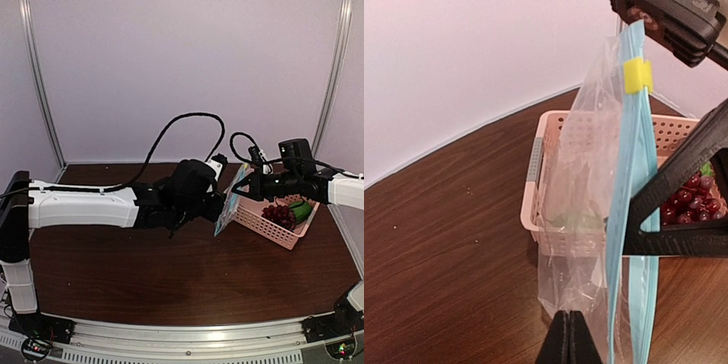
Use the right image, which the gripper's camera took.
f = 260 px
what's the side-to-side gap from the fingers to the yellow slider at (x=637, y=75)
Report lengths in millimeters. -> Right by 27mm
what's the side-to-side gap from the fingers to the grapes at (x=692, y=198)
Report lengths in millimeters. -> Right by 161mm
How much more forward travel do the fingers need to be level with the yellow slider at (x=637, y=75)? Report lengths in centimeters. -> About 4.2cm
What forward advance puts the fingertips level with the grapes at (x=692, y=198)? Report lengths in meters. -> About 0.212m
